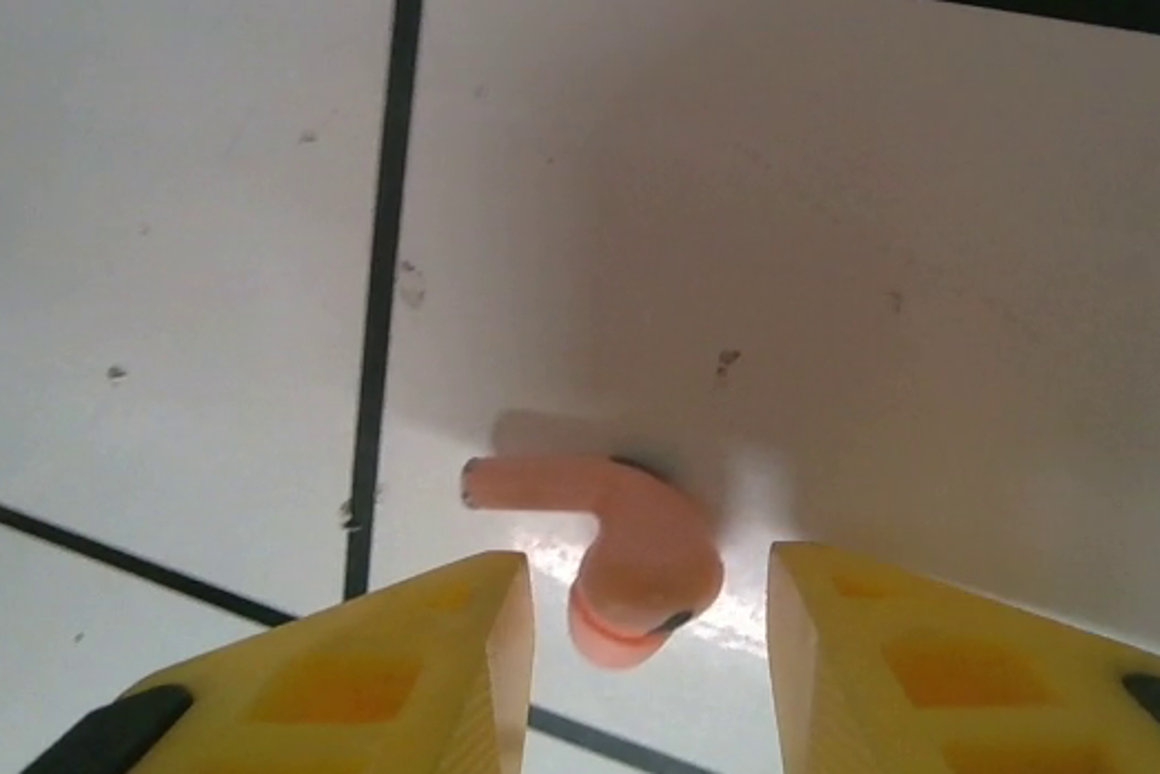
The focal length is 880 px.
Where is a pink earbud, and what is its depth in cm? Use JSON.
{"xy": [608, 557], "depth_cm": 9.6}
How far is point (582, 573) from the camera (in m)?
0.099
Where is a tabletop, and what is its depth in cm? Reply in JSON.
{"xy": [917, 174], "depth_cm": 8.9}
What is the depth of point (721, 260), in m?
0.096
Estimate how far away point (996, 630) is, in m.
0.070
